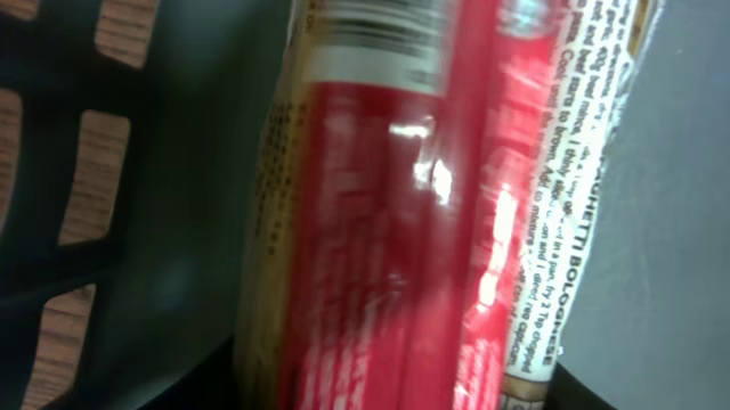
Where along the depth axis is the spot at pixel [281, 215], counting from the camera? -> 6 cm
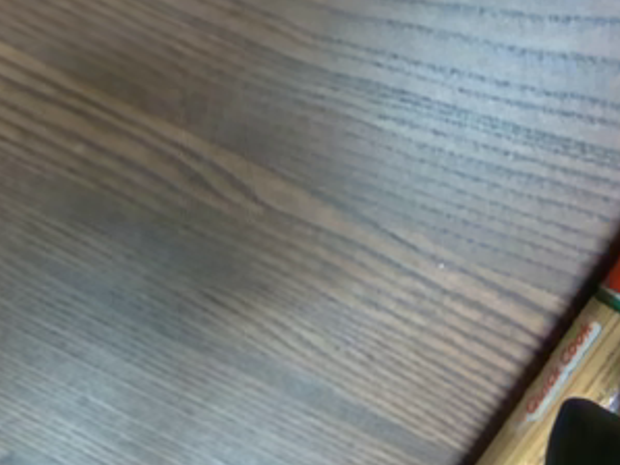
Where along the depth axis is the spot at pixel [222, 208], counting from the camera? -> 26 cm
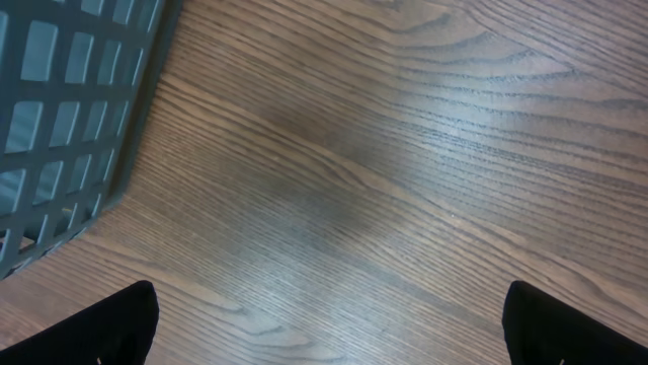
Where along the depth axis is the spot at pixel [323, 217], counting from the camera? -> 27 cm
